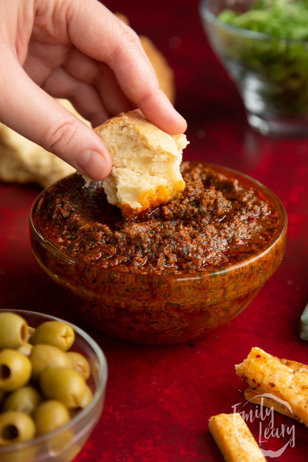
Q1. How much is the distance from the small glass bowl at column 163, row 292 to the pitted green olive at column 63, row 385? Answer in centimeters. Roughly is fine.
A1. 8 centimetres.

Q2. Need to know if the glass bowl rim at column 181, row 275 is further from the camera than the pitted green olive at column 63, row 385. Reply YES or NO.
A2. YES.

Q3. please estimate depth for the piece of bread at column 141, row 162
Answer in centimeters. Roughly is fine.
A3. 42 centimetres.

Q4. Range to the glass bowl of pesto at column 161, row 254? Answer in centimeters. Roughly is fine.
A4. 39 centimetres.

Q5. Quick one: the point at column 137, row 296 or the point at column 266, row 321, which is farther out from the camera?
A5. The point at column 266, row 321.

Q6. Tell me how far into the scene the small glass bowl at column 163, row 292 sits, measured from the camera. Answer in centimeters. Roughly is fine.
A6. 38 centimetres.

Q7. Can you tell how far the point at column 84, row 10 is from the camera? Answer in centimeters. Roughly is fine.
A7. 44 centimetres.

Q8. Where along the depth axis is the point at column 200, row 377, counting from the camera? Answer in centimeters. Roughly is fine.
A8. 41 centimetres.

